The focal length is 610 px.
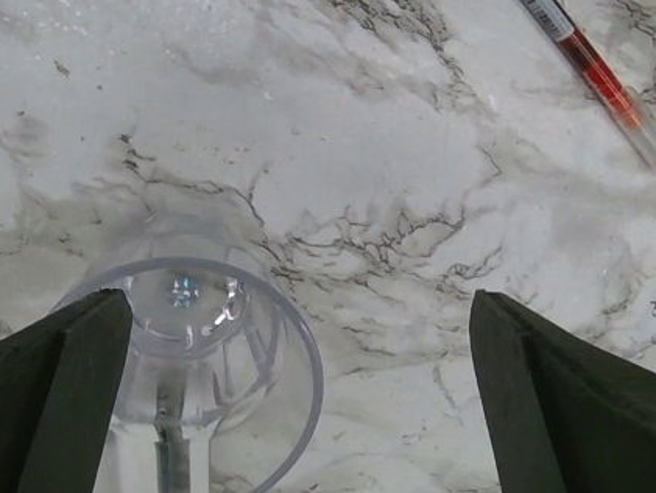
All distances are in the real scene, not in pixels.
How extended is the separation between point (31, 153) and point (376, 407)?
0.614 feet

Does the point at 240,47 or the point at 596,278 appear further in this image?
the point at 596,278

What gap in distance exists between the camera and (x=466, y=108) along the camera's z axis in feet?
0.852

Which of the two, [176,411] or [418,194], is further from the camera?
[418,194]

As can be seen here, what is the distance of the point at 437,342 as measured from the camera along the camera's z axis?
0.952ft

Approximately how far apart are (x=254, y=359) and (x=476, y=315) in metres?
0.148

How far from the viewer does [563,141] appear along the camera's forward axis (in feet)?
0.898

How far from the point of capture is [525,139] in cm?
27.0

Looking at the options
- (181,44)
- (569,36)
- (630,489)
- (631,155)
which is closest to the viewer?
(630,489)

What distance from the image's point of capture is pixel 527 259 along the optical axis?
0.943 ft

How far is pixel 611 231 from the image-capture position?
0.962 feet

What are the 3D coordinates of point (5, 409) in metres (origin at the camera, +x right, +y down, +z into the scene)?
(-0.048, 0.024, 0.091)

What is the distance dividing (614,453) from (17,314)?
232 mm

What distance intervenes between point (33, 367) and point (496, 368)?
0.088 meters

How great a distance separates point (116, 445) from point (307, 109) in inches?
6.01

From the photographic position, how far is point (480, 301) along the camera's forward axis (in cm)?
14.2

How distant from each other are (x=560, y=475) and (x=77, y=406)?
0.087m

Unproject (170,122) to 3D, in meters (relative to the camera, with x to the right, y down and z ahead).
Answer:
(-0.061, -0.048, 0.236)

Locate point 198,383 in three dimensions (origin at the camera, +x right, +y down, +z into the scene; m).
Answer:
(-0.054, 0.057, 0.256)

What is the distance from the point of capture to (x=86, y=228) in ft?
0.790

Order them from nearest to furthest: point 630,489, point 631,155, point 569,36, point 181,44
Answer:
point 630,489 < point 181,44 < point 569,36 < point 631,155

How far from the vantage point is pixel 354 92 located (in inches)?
9.75
